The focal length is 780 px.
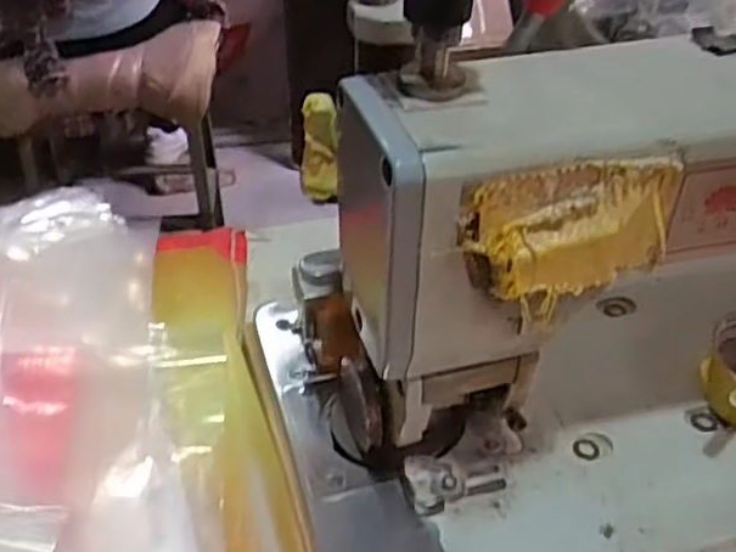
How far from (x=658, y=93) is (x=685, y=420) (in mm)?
202

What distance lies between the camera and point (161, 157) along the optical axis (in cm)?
203.8

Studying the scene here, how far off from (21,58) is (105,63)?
0.464 feet

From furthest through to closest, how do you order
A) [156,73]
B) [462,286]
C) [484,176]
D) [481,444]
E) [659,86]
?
[156,73] > [481,444] > [659,86] > [462,286] > [484,176]

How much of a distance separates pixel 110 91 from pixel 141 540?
119.2 centimetres

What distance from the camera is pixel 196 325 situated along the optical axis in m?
0.527

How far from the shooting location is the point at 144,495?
41.4 centimetres

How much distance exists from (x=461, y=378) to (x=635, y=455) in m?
0.121

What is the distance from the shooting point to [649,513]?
0.399 meters

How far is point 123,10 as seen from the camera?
1397 mm

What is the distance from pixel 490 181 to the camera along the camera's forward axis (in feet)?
0.959

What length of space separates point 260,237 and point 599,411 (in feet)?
1.076

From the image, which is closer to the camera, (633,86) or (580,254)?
(580,254)

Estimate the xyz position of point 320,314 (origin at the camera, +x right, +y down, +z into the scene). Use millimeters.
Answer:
(-27, 22, 454)

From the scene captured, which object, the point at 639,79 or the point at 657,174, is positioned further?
the point at 639,79

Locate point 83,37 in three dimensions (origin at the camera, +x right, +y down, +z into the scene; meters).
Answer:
(-0.501, -0.421, 1.376)

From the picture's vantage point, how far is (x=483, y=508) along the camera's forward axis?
40.1 centimetres

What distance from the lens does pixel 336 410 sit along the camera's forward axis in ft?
1.485

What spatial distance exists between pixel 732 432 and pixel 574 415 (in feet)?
0.287

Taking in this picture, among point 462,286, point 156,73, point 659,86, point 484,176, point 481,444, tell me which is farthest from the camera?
point 156,73

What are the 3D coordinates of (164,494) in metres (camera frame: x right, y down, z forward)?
(-0.108, 0.116, 0.417)

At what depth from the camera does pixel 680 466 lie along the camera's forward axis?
423 mm

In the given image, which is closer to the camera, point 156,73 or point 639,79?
point 639,79
